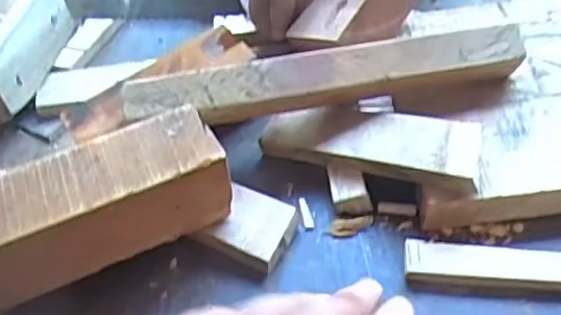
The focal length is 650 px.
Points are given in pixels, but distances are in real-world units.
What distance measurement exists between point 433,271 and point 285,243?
0.069 metres

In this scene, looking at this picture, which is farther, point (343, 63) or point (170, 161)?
point (343, 63)

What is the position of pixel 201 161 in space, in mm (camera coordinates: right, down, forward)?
(-34, 2, 284)

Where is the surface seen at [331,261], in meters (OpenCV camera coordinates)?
(0.024, 0.049, 0.310)

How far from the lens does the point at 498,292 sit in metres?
0.293

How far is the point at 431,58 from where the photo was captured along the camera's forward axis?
338 millimetres

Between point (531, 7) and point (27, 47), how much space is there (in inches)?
12.11

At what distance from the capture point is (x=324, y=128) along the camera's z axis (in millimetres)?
343

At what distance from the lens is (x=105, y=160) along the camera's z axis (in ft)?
0.952

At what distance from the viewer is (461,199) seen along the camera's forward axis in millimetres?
307

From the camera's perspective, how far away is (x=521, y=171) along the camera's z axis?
0.315 m

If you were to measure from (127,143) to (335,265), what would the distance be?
0.112 meters

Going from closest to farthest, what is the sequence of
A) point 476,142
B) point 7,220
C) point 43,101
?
point 7,220 < point 476,142 < point 43,101

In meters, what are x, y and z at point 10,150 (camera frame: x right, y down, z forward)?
(-0.155, -0.004, 0.373)

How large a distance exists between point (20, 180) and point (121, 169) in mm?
45

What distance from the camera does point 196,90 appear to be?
324 millimetres

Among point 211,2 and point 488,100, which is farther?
point 211,2

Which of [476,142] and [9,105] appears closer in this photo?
[476,142]

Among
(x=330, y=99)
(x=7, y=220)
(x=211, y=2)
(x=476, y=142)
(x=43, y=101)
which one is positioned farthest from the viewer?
(x=211, y=2)

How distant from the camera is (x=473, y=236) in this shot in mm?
314

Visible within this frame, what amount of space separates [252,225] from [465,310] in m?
0.103

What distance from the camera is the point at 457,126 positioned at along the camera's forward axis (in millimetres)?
317

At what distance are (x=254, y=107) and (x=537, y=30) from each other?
18.4 cm
